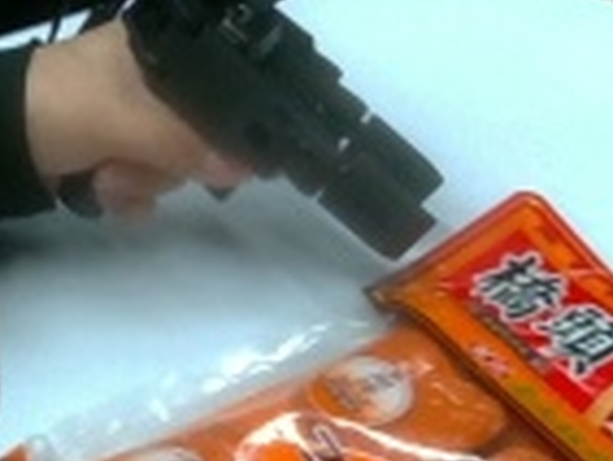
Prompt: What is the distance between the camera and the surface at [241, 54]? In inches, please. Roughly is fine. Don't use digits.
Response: thirteen inches

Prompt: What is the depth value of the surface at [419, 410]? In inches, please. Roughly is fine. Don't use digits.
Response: thirteen inches

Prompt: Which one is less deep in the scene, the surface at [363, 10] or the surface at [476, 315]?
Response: the surface at [476, 315]

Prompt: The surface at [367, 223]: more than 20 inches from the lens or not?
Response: no

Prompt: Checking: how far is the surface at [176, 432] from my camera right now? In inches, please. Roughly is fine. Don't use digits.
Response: thirteen inches

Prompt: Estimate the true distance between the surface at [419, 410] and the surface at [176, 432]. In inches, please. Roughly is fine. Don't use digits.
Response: three inches

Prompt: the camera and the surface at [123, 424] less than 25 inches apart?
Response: yes

